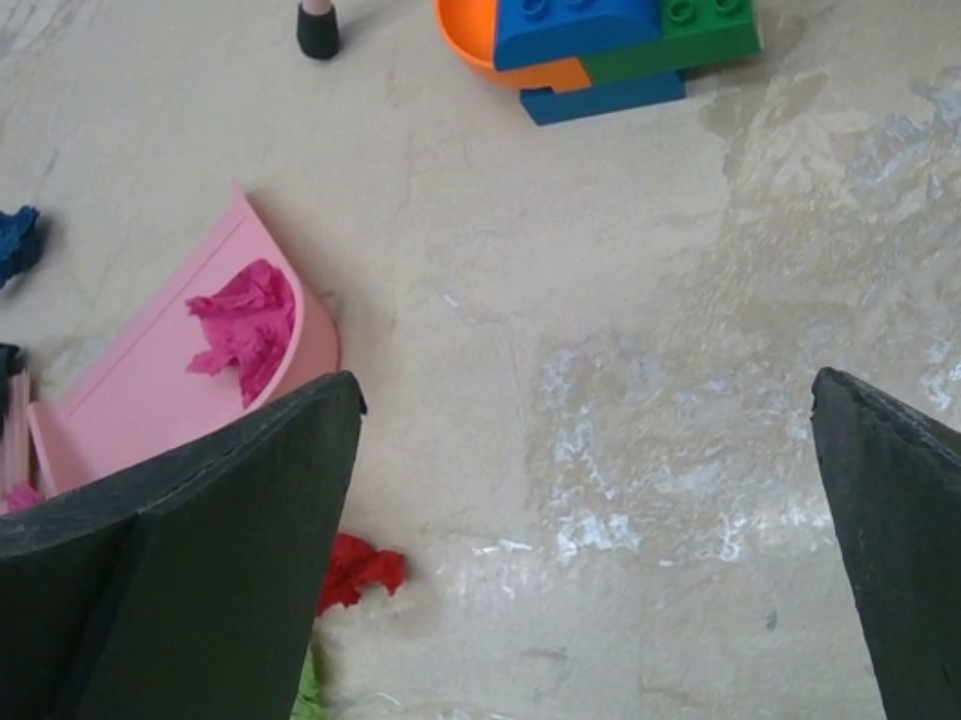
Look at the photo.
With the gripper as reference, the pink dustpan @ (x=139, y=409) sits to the left.
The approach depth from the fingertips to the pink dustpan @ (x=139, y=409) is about 4.8 in.
